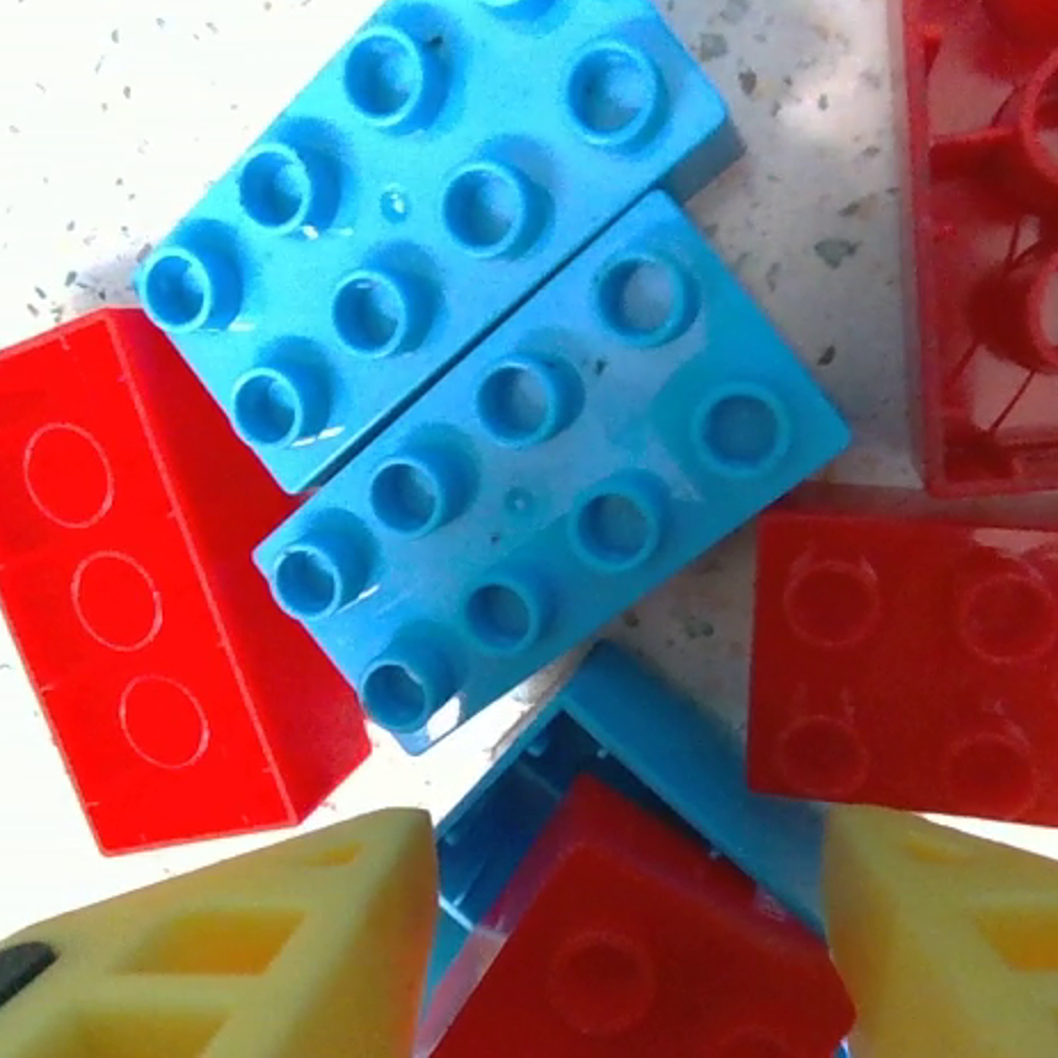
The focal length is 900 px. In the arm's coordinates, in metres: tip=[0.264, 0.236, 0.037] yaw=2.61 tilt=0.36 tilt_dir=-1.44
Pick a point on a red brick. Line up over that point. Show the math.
Red brick: at (622, 965)
Spot straight below the gripper: (626, 851)
Error right in the picture ≈ 0.003 m
Error up in the picture ≈ -0.004 m
Picture right, in the arm's axes = (cos(yaw), sin(yaw)) = (cos(2.61), sin(2.61)) = (-0.862, 0.507)
Picture up, in the arm's axes = (-sin(yaw), cos(yaw)) = (-0.507, -0.862)
Move = error right · picture right + error up · picture up = 0.003 · (-0.862, 0.507) + (-0.004) · (-0.507, -0.862) = (-0.001, 0.005) m
Goal = tip + move = (0.264, 0.236) + (-0.001, 0.005) = (0.263, 0.241) m
Length of the move = √((-0.001)² + 0.005²) = 0.005 m
Lined up to begin with (within 0.02 m)? 0.005 < 0.02, so yes
